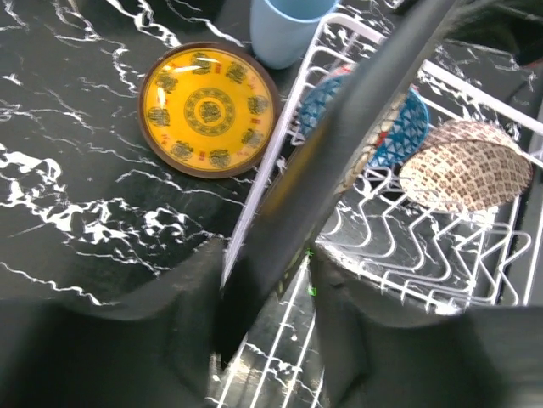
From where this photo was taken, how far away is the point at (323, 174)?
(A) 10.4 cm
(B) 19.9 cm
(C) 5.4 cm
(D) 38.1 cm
(A) 10.4 cm
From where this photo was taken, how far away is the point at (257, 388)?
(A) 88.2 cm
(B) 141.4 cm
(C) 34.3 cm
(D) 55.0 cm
(C) 34.3 cm
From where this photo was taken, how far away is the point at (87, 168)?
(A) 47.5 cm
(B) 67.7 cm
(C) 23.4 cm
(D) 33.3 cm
(D) 33.3 cm
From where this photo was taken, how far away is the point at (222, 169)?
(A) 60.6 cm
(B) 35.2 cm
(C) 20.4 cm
(B) 35.2 cm
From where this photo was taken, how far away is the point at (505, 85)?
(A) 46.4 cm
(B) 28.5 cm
(A) 46.4 cm
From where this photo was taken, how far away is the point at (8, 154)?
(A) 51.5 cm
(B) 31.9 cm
(B) 31.9 cm
